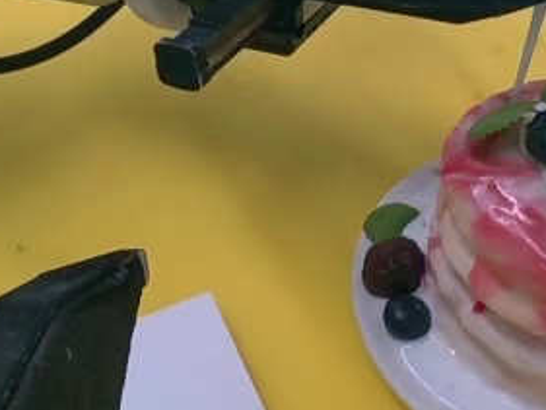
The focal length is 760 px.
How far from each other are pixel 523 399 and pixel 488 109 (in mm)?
80

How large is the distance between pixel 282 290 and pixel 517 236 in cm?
9.1

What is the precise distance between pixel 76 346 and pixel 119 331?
0.049 feet

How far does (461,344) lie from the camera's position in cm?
21.2

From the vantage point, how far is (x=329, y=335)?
23.7 centimetres

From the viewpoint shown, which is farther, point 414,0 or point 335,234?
point 335,234

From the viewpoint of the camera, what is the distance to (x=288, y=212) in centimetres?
27.0

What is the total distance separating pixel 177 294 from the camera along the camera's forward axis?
25.0 cm

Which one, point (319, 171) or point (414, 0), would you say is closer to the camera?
point (414, 0)

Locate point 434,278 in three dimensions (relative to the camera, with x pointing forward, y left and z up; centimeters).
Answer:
(21.9, -4.7, -2.2)

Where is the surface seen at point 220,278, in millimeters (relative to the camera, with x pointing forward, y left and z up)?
(253, 17, -24)

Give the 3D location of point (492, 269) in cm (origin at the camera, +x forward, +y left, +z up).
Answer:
(18.7, -5.5, -1.6)

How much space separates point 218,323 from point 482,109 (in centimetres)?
10.3

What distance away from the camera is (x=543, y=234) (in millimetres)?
176

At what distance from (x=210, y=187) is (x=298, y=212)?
0.112ft

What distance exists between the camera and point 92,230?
0.271 m

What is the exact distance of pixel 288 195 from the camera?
27.5cm

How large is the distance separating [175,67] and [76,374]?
4.53 inches

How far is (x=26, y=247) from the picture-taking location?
26.7cm

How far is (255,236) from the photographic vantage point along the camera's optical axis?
0.865 ft
